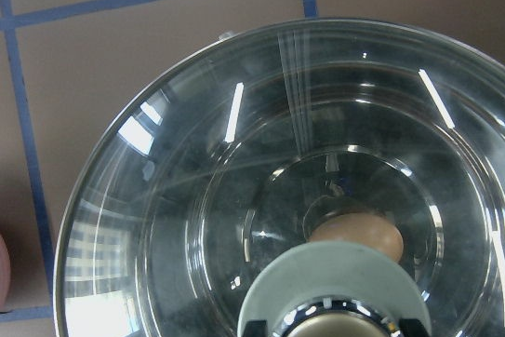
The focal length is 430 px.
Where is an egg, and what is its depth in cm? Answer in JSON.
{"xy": [373, 231], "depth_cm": 27.0}
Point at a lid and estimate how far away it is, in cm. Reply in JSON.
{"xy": [290, 117], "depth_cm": 25.1}
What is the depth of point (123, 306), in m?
0.218
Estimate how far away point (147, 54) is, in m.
0.335
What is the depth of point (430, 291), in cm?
27.4
